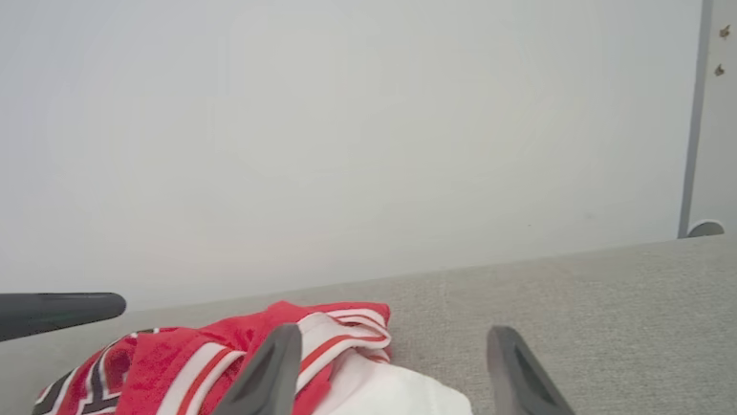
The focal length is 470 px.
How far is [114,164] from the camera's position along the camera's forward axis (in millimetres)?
543

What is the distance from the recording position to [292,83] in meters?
0.493

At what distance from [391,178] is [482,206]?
0.346 feet

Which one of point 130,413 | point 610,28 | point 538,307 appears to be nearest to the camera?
point 130,413

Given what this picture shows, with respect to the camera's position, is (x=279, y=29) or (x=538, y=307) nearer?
(x=538, y=307)

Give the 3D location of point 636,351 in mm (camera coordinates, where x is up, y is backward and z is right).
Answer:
(-79, -249, 148)

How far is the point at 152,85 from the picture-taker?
0.503 m

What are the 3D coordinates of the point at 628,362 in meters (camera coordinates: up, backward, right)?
(-0.083, -0.242, 0.140)

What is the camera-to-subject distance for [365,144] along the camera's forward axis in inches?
20.23

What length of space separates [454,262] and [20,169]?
1.666ft

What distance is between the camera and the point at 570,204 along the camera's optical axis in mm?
515

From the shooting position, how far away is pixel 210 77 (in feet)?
1.626

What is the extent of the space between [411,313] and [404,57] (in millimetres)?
262

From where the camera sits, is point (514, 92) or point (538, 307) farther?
point (514, 92)

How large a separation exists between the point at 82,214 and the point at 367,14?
0.399 meters

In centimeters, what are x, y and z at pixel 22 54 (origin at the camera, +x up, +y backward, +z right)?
(15.2, -49.7, -34.7)

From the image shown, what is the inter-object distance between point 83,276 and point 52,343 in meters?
0.201

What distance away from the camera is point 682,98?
1.530 feet

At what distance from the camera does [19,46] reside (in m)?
0.493

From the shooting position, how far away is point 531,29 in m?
0.454

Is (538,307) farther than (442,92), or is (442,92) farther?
(442,92)

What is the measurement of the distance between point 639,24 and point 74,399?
51.9 centimetres

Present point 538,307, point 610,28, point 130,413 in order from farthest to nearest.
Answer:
point 610,28
point 538,307
point 130,413
